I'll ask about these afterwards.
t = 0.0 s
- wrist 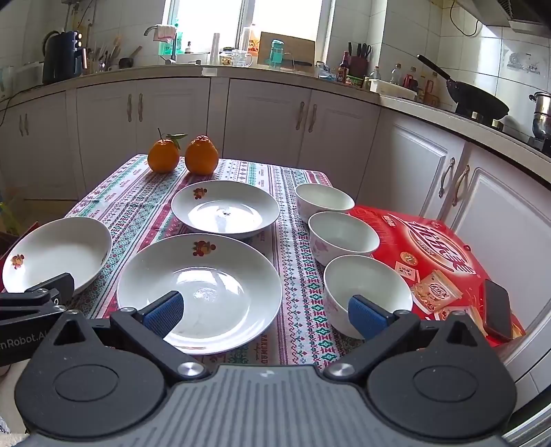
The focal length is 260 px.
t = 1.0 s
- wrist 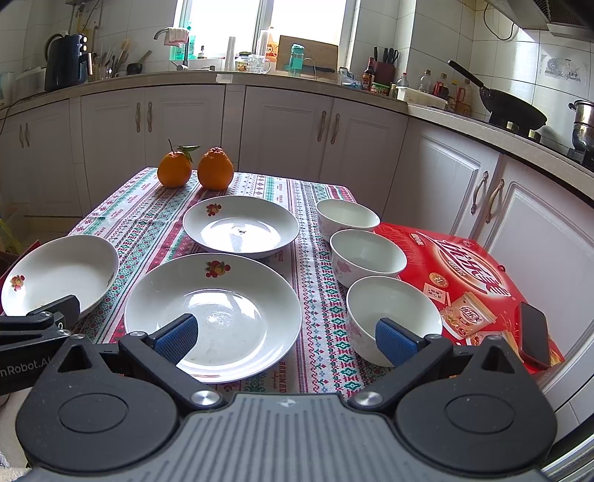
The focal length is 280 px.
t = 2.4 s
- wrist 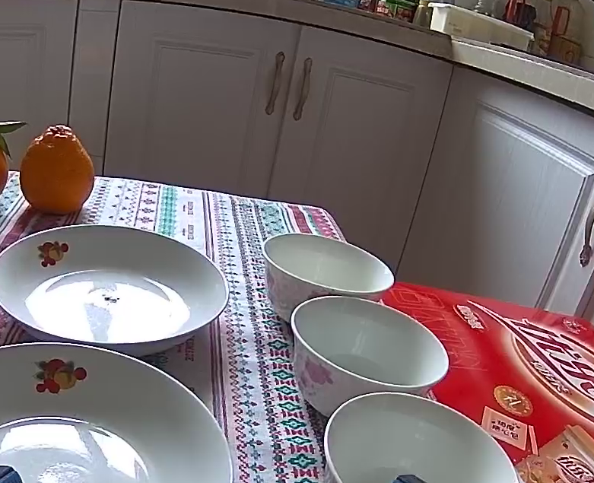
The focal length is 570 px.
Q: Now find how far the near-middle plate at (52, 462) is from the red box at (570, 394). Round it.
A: 47 cm.
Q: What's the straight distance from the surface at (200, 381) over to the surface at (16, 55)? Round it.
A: 100 cm.
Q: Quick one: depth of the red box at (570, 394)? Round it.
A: 50 cm.
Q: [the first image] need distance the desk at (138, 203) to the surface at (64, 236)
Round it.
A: 16 cm.
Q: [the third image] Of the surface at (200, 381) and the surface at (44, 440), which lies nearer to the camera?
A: The surface at (44, 440).
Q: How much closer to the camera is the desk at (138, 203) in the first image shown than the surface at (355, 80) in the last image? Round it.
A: 81 cm.
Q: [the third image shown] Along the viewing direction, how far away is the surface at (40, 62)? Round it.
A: 108 cm.
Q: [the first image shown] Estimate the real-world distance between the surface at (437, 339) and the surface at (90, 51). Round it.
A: 205 cm.
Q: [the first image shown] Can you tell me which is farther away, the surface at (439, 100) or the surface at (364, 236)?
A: The surface at (439, 100).
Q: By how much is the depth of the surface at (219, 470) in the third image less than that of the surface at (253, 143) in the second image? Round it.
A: 89 cm.
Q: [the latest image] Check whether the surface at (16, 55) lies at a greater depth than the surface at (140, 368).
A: Yes.
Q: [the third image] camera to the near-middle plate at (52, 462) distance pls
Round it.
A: 26 cm.
